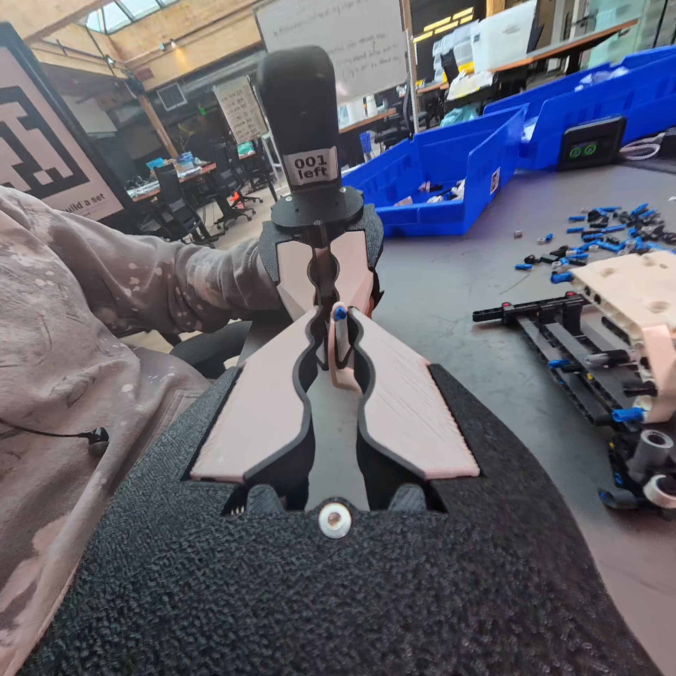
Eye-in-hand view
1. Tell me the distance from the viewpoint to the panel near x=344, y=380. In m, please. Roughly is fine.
0.15 metres
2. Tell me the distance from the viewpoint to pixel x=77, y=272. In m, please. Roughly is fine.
0.30 metres
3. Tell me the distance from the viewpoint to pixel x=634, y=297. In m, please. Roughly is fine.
0.12 metres
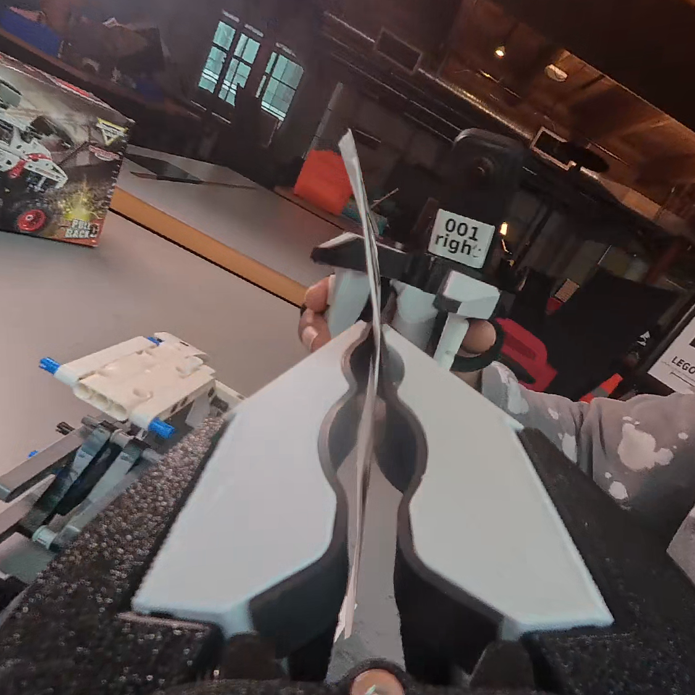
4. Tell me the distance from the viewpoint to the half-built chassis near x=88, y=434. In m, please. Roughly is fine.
0.23 metres
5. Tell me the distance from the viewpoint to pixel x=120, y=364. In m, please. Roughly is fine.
0.21 metres
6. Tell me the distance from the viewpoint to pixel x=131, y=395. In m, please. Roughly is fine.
0.20 metres
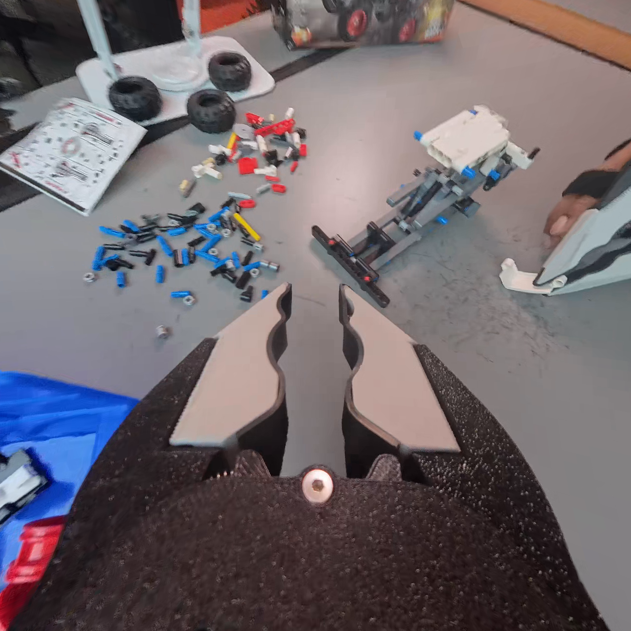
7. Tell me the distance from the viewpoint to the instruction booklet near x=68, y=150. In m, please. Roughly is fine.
0.27 metres
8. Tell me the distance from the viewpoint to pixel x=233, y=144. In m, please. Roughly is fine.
0.31 metres
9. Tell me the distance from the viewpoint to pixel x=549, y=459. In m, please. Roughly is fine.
0.19 metres
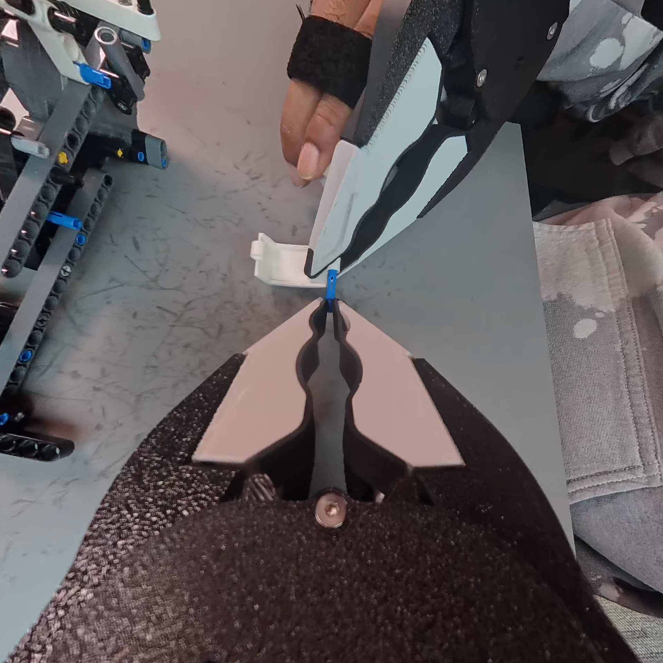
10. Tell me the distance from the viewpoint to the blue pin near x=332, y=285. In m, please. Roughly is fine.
0.15 metres
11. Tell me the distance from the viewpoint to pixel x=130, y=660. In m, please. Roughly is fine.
0.04 metres
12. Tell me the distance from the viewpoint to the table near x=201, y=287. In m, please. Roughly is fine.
0.15 metres
